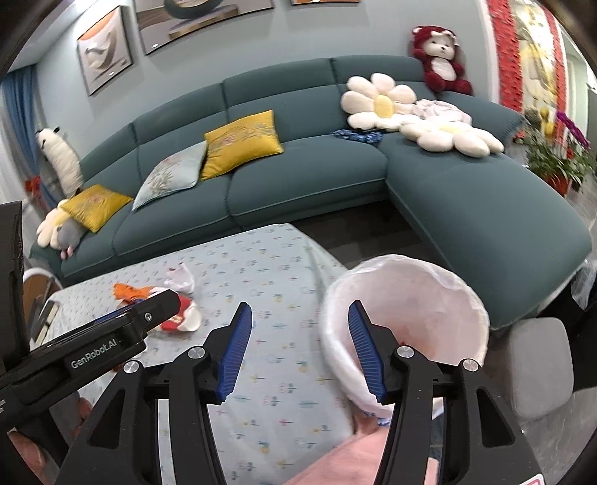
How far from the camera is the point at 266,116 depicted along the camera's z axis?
3.688ft

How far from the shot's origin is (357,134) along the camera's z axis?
3.322 feet

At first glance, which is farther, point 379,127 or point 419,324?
point 379,127

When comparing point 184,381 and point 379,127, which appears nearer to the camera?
point 184,381

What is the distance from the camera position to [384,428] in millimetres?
241

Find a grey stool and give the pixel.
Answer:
(537, 366)

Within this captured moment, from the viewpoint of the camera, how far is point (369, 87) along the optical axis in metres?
1.089

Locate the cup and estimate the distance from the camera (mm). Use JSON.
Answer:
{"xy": [183, 321], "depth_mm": 361}

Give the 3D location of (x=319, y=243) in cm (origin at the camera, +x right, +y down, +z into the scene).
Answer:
(9.7, -3.5, 113.1)

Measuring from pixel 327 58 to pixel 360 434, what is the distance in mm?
1716

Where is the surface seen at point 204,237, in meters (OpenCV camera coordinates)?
(-0.419, -0.058, 0.954)

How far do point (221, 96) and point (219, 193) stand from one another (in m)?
0.772

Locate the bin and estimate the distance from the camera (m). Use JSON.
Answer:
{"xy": [410, 310], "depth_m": 0.419}

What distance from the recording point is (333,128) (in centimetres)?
120.4

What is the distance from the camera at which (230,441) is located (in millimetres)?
224

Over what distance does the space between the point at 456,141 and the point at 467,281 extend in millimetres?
599

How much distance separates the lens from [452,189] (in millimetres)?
584

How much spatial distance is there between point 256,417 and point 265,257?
0.314 m

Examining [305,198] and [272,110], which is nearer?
[305,198]

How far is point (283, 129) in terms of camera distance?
119.8 cm
